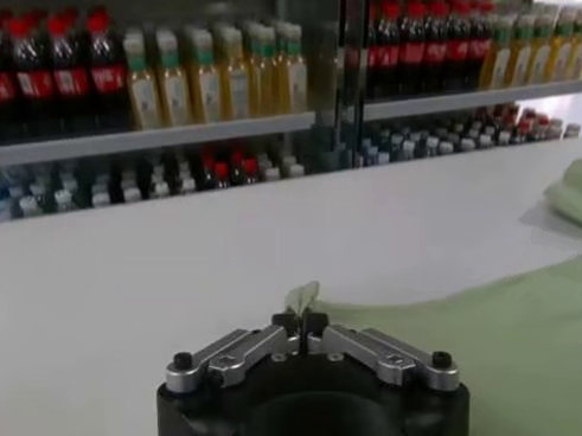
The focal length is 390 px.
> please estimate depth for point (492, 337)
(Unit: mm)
It's roughly 265 mm from the lens.
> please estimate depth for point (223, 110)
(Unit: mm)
It's roughly 939 mm from the lens.
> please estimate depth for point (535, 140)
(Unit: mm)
It's roughly 1293 mm from the lens.
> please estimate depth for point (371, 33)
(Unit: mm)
It's roughly 976 mm from the lens.
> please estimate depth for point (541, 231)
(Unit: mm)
It's roughly 373 mm from the lens.
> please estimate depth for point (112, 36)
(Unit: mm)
It's roughly 823 mm from the lens.
